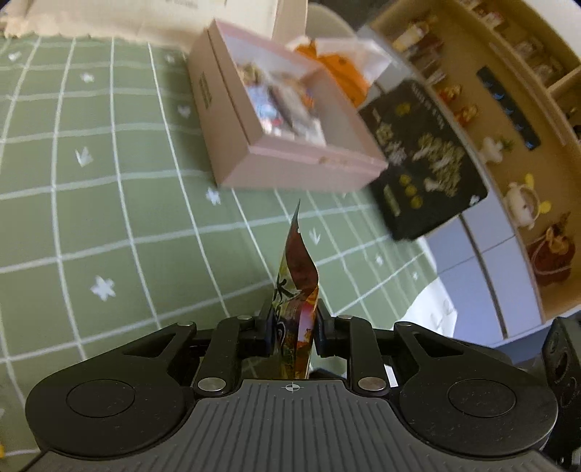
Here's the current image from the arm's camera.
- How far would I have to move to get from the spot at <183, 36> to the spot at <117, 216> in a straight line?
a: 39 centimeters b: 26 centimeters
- b
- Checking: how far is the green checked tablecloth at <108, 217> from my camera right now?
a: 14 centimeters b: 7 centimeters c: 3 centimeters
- a
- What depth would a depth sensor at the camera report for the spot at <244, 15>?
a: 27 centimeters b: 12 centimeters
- a
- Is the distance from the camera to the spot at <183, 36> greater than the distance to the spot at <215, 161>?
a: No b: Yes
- b
